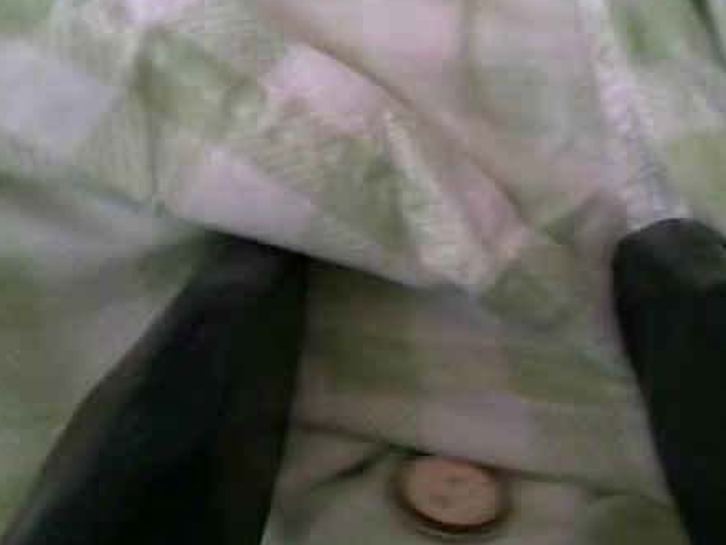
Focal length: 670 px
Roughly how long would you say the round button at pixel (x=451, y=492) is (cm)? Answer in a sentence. I'd say 1.5cm.
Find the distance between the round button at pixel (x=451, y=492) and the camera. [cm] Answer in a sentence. Its depth is about 8.7cm.
